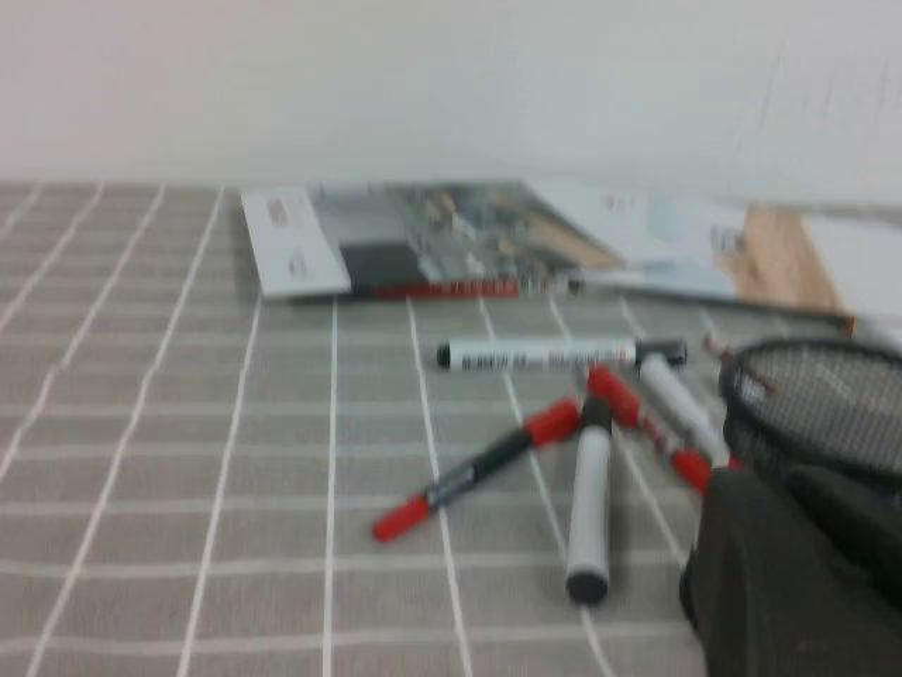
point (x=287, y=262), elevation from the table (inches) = 0.7
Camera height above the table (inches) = 9.4
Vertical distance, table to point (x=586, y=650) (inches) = 0.0
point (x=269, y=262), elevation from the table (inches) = 0.7
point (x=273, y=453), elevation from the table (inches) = 0.0
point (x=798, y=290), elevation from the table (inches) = 0.6
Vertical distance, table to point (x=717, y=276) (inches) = 0.6
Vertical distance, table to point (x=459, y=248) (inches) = 0.8
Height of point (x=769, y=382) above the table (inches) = 3.3
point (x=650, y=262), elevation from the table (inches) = 0.8
